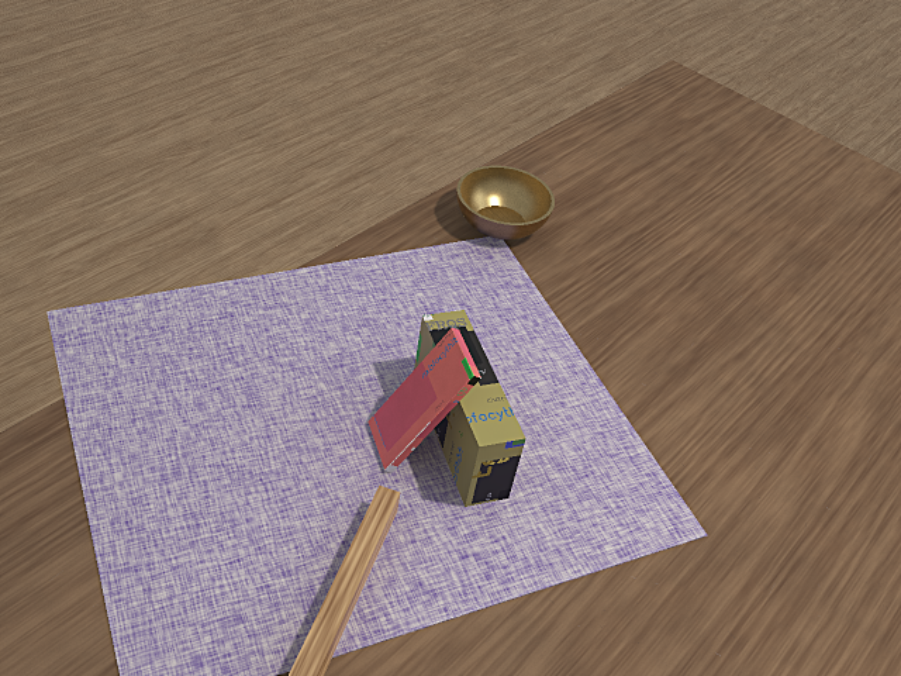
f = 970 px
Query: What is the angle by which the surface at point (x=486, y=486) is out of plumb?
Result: about 0°
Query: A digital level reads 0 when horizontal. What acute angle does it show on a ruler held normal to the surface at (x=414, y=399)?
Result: about 32°
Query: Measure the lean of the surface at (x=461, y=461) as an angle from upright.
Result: about 0°
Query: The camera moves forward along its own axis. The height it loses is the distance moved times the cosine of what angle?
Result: about 46°
